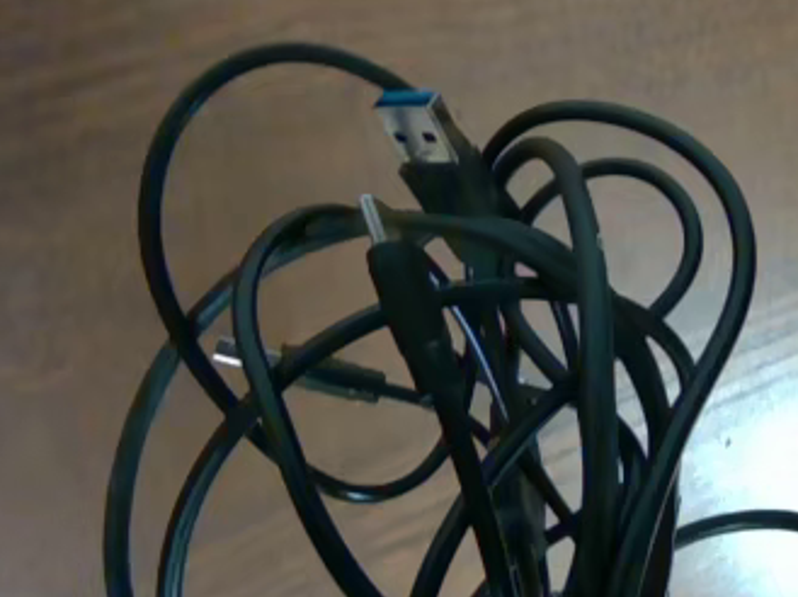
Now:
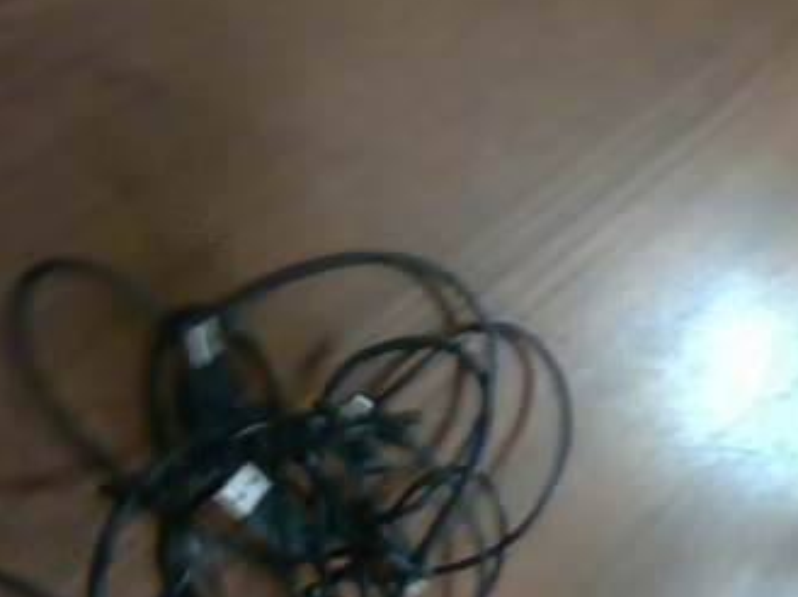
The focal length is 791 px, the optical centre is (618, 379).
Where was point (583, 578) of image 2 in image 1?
out of view
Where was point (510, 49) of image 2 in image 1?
[769, 180]
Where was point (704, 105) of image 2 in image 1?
out of view
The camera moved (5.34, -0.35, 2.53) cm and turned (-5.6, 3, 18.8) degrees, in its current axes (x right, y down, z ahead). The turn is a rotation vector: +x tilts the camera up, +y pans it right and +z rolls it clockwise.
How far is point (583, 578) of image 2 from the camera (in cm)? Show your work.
Same point in image 1: out of view, so can't triangulate
Depth by eye ≈ 33.5 cm
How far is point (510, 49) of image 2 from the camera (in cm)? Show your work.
Same point in image 1: (769, 180)
Lens distortion: small
Corrected for the turn = (769, 180) rotated by (5.6, -3, -18.8) degrees = (645, 66)
Parallax in x = 645 − 510 = 135 px
Pixels from centre = 645 − 618 = 27 px
Depth = (focal length × move right − pixels from centre × move ahead) ÷ parallax = (791 × 5.34 − 27 × 2.53) ÷ 135 = (4223.94 − 68.31) ÷ 135 = 4155.63 ÷ 135 = 30.8 cm
